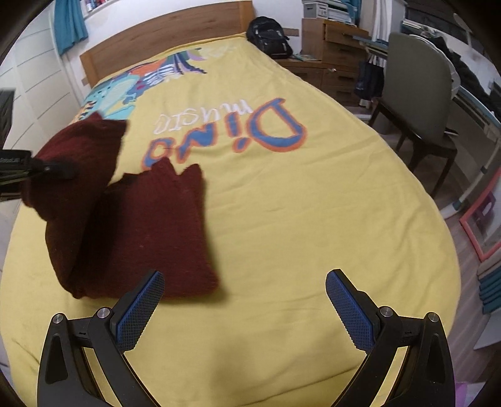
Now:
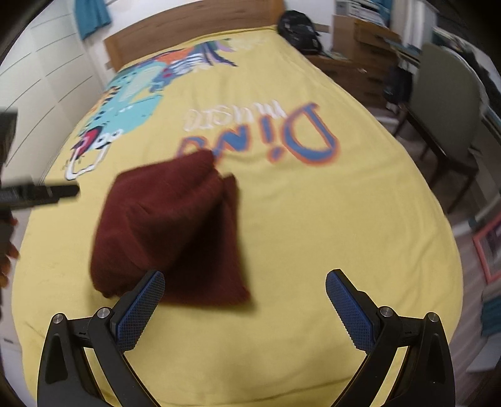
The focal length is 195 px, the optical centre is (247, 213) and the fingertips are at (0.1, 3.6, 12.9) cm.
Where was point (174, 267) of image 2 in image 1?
[141, 262]
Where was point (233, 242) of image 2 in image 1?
[200, 232]
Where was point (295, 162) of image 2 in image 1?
[262, 150]
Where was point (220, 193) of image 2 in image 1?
[184, 185]
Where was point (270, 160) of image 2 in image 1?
[236, 151]
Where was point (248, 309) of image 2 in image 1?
[220, 300]
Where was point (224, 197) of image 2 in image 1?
[188, 189]
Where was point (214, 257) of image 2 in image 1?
[180, 248]
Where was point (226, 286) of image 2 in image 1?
[194, 278]
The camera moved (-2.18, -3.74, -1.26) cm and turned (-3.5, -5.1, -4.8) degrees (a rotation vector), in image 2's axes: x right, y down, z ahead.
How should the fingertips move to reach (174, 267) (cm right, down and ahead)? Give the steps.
Match in image 1: (141, 262)
Lens distortion: large, but it has little effect on this depth
Without the rotation = (141, 262) rotated by (3.5, 5.1, 4.8) degrees = (161, 240)
Shift in y = 240 − 267 = -27 px
Pixels from centre = 240 − 213 = 27 px
Depth = (focal length × move down − pixels from centre × move ahead) ÷ shift = (195 × (-3.74) − 27 × (-1.26)) ÷ (-27) = (-729.3 − (-34.02)) ÷ (-27) = -695.28 ÷ (-27) = 25.8 cm
Right of the camera ≈ -10.4 cm
Down from the camera ≈ 7.7 cm
From the fingertips = (right, down, depth) − fingertips = (-10.4, 7.7, 25.8) − (0.1, 3.6, 12.9) = (-10.5, 4.1, 12.9) cm
Between the fingers? no
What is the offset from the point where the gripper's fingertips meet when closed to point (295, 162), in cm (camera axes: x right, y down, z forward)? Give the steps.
Match in image 1: (262, 150)
Lens distortion: small
Without the rotation = (262, 150) rotated by (3.5, 5.1, 4.8) degrees = (286, 138)
Shift in y = 138 − 162 = -24 px
Pixels from centre = 138 − 213 = -75 px
Depth = (focal length × move down − pixels from centre × move ahead) ÷ shift = (195 × (-3.74) − (-75) × (-1.26)) ÷ (-24) = (-729.3 − 94.5) ÷ (-24) = -823.8 ÷ (-24) = 34.3 cm
Right of the camera ≈ 9.0 cm
Down from the camera ≈ -9.5 cm
From the fingertips = (right, down, depth) − fingertips = (9.0, -9.5, 34.3) − (0.1, 3.6, 12.9) = (8.9, -13.1, 21.4) cm
Between the fingers? no
